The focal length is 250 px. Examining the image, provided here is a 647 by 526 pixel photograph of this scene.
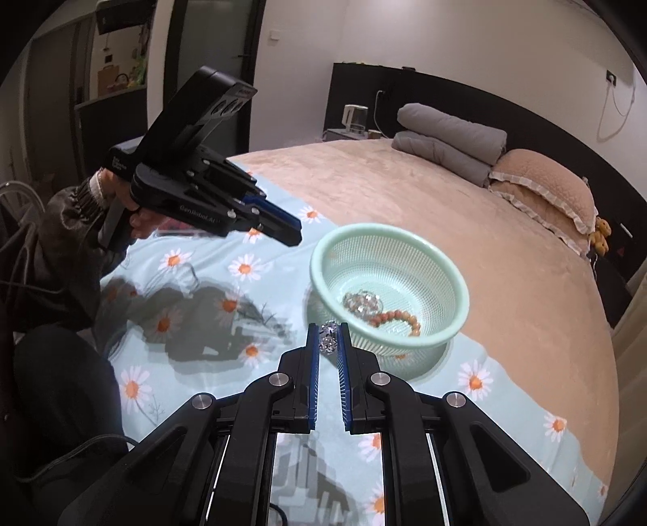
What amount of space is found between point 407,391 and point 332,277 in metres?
0.298

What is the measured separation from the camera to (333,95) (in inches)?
75.98

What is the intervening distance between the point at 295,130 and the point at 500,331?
223.5cm

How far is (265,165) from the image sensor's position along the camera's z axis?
75.5 centimetres

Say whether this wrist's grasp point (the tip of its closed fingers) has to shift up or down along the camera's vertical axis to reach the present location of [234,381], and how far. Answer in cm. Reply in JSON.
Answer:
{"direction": "down", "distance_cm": 8.5}

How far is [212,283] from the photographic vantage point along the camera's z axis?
1.107ft

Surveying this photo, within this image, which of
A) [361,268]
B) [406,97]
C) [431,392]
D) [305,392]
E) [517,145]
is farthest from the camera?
[406,97]

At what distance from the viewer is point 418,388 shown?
0.848 feet

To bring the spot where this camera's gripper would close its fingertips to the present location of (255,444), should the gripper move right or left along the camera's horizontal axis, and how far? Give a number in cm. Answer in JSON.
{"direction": "left", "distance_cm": 1.7}

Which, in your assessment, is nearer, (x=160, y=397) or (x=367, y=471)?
(x=367, y=471)

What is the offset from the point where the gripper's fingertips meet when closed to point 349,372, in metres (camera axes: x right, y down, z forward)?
(0.008, 0.000, -0.047)

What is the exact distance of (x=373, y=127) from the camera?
175.7cm

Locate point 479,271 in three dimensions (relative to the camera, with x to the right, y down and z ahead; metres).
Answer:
(0.333, 0.004, 0.454)

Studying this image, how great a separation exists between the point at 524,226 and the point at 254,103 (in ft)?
6.410

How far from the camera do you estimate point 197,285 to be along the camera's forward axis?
32.9cm

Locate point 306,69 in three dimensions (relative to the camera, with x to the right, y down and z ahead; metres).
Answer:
(-0.139, -1.738, 1.653)

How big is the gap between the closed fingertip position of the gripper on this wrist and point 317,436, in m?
0.153

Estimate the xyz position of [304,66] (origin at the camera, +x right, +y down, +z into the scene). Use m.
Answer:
(-0.158, -1.755, 1.618)

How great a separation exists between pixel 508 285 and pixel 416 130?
44.65 inches

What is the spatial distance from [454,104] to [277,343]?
181.5 cm

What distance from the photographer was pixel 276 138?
1.940m

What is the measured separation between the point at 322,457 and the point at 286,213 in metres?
0.238

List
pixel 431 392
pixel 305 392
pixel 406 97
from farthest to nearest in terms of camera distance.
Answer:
pixel 406 97 > pixel 431 392 > pixel 305 392

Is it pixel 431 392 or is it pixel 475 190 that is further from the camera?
pixel 475 190

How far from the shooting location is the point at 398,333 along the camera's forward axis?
1.044 ft

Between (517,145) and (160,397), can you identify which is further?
(517,145)

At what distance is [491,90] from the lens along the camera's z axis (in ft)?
3.372
